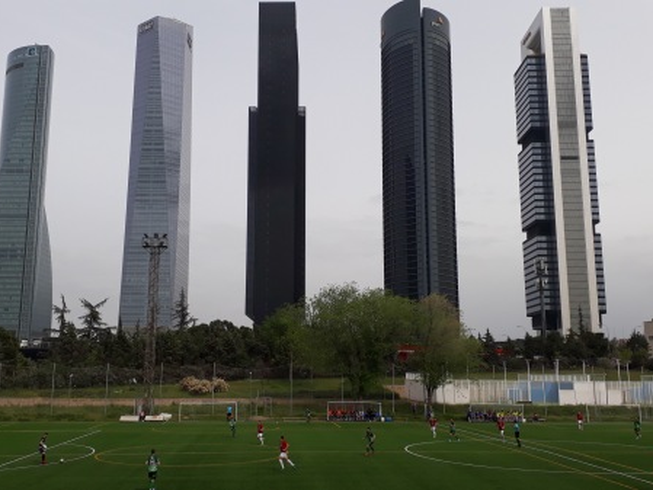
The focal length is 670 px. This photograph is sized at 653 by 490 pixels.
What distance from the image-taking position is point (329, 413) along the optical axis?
2998 inches

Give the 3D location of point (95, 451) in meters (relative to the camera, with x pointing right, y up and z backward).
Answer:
(-15.12, -13.50, -43.16)

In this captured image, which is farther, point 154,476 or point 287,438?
point 287,438

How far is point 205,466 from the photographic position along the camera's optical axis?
36125 millimetres

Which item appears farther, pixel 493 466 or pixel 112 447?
pixel 112 447

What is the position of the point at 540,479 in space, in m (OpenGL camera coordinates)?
(10.19, -11.17, -32.03)

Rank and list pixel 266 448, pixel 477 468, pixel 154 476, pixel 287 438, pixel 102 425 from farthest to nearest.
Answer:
pixel 102 425, pixel 287 438, pixel 266 448, pixel 477 468, pixel 154 476

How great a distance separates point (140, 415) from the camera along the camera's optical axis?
7145 centimetres

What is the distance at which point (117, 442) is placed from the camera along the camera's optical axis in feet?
160

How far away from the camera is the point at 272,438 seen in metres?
52.3

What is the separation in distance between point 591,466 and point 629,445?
13336 millimetres

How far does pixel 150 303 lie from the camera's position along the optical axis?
247 feet

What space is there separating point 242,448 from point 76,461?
35.7 ft

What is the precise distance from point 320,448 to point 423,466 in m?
10.3

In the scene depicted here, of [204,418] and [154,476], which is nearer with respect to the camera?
[154,476]

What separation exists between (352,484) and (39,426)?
152ft

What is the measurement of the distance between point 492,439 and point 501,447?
5.68 meters

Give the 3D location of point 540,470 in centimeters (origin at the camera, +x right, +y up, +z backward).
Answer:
(1112, -1174, -3498)

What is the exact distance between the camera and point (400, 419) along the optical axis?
77113mm

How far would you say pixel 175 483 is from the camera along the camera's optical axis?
30.4 metres

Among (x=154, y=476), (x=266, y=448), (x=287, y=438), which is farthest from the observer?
(x=287, y=438)

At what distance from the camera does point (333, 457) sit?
39834 mm

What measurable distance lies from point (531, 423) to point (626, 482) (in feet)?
134
